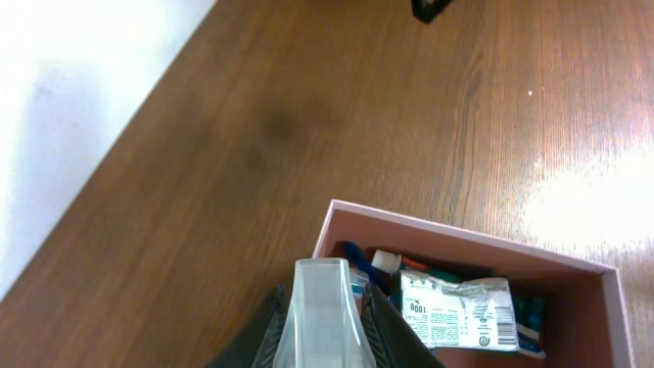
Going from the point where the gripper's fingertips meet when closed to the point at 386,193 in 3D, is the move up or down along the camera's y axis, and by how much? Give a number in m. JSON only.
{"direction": "up", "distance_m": 0.025}

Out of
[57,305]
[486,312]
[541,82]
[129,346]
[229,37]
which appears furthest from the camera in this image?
[229,37]

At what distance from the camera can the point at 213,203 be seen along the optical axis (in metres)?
0.358

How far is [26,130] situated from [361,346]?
0.384 meters

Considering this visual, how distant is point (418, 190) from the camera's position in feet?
1.146

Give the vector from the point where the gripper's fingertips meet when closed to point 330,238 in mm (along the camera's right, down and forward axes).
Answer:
(3, 12, 186)

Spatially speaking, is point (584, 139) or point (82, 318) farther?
point (584, 139)

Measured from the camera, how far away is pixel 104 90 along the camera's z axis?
38.0 cm

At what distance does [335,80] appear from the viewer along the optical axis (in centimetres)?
43.9

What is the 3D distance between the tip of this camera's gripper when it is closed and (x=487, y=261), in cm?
20.3

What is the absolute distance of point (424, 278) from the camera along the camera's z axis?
254 millimetres

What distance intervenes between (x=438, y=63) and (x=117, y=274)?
0.451 m

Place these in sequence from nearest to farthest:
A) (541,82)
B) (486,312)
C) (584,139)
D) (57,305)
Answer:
(486,312) < (57,305) < (584,139) < (541,82)

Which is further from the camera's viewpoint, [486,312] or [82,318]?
[82,318]

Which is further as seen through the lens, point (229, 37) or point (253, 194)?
point (229, 37)

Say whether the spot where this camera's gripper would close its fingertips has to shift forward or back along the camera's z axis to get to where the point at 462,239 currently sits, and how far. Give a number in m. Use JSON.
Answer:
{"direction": "forward", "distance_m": 0.142}

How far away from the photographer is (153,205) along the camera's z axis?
36.1cm

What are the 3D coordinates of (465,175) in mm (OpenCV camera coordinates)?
(148, -11, 355)

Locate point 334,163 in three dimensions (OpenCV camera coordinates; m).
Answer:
(0.008, -0.025, 0.373)

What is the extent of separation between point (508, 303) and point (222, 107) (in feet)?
1.237

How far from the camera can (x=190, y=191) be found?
36.7cm

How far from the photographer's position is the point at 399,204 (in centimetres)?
34.3

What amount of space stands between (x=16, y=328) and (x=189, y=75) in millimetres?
341

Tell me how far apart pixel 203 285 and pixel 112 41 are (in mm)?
297

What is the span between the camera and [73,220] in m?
0.359

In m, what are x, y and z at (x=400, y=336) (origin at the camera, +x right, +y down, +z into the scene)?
(0.014, 0.030, 0.064)

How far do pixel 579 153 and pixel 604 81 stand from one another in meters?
0.127
